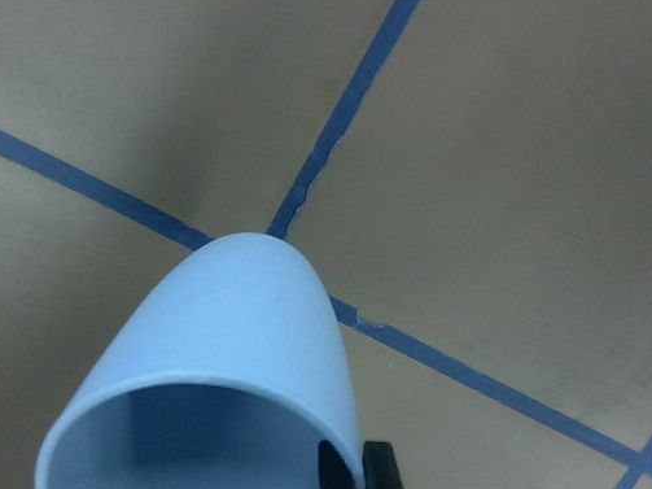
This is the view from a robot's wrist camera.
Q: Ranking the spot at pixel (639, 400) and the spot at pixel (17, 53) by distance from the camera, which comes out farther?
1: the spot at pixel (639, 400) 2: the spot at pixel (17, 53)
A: 1
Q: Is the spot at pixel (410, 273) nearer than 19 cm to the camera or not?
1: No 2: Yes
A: 1
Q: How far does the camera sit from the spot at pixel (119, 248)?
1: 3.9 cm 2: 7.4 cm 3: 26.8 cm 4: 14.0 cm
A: 3
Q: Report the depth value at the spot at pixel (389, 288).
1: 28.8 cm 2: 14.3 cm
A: 1
